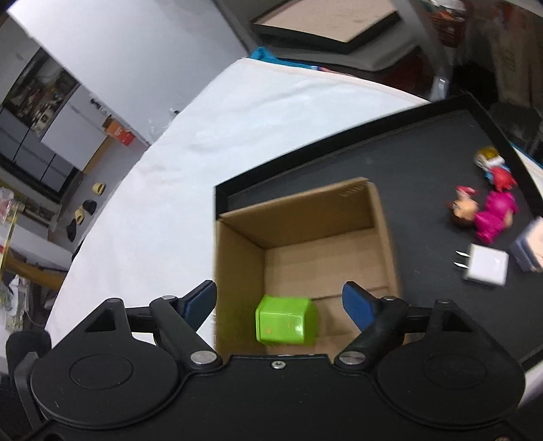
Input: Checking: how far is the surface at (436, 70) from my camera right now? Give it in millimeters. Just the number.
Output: 452
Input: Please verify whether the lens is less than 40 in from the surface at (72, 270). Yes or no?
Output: yes
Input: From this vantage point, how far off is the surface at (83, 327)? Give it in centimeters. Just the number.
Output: 6.2
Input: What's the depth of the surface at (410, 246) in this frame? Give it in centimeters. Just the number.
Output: 24.5
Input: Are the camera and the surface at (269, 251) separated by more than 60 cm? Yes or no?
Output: no
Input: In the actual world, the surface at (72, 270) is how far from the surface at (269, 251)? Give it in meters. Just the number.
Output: 0.692
